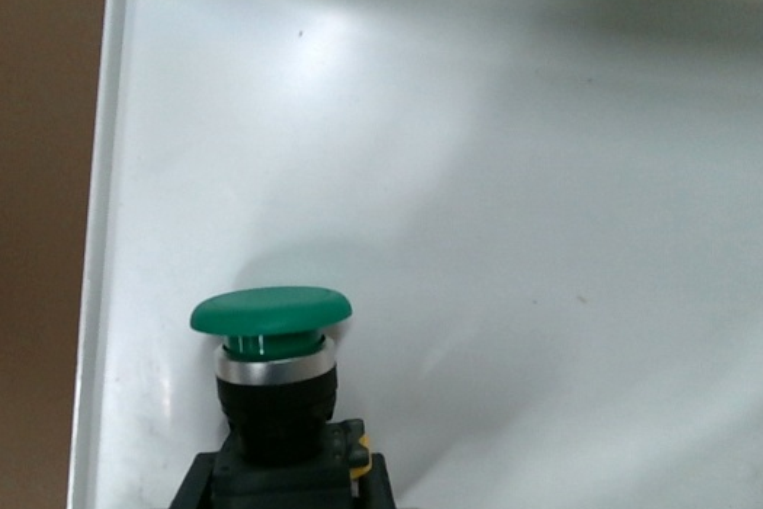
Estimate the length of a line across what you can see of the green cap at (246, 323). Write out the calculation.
Physical size ≈ 3.4 cm
Opposite edges: (191, 323), (334, 323)
Apparent size = 334 - 191 = 143 px
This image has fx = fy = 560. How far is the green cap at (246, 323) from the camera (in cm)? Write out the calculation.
Distance = focal length × physical size / apparent size = 560 × 3.4 / 143 = 13.3 cm
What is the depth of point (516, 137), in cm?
19.3
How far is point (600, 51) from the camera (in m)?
0.190
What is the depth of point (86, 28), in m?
0.225
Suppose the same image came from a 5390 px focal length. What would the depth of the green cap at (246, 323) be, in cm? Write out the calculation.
Distance = focal length × physical size / apparent size = 5390 × 3.4 / 143 = 128.2 cm
